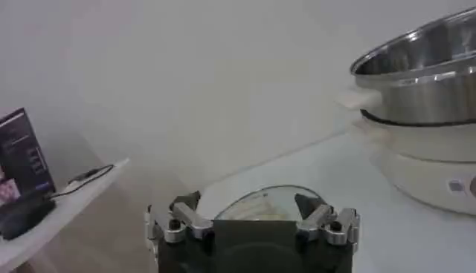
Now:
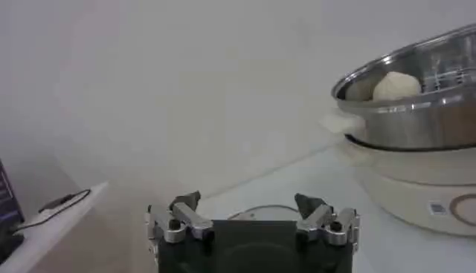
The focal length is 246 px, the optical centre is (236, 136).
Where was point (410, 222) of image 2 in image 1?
[427, 202]
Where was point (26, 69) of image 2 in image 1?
[55, 49]
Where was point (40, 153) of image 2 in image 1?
[68, 130]
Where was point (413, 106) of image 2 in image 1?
[436, 77]
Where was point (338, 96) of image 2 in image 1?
[356, 72]
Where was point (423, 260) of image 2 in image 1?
[438, 238]
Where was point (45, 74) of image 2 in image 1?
[72, 54]
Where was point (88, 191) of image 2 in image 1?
[111, 166]
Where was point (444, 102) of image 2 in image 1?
[470, 71]
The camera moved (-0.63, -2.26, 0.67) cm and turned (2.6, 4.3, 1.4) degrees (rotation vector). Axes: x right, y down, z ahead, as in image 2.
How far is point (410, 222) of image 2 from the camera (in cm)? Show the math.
Same point in image 1: (427, 202)
Lens distortion: small
Corrected for the turn = (427, 202) rotated by (-2.6, -4.3, -1.4) degrees = (403, 206)
Parallax in y = 206 − 222 = -16 px
Pixels from centre = 206 − 136 = 70 px
Depth = (focal length × move down − pixels from centre × move ahead) / parallax = (246 × (-2.26) − 70 × 0.67) / (-16) = (-555.96 − 46.9) / (-16) = -602.86 / (-16) = 37.7 cm
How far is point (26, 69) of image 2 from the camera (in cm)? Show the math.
Same point in image 1: (55, 49)
Lens distortion: small
Corrected for the turn = (55, 49) rotated by (-2.6, -4.3, -1.4) degrees = (26, 61)
Parallax in y = 61 − 69 = -8 px, too small to triangulate
Estimated depth ≈ 66.0 cm
